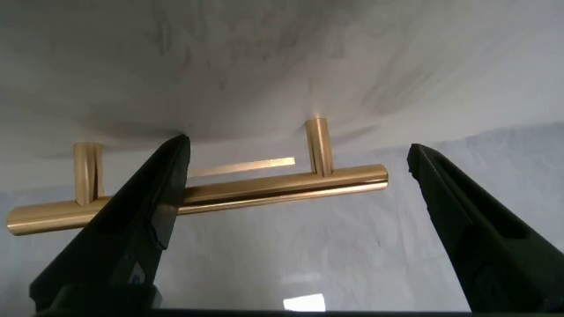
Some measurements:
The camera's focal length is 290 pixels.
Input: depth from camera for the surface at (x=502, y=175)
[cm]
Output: 52.2 cm
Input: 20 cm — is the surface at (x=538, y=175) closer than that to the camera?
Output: No
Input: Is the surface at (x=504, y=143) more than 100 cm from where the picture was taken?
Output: No
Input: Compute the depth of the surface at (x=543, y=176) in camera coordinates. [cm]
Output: 52.7 cm
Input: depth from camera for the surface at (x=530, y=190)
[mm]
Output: 520 mm
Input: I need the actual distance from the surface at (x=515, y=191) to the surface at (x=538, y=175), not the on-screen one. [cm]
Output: 5.8 cm
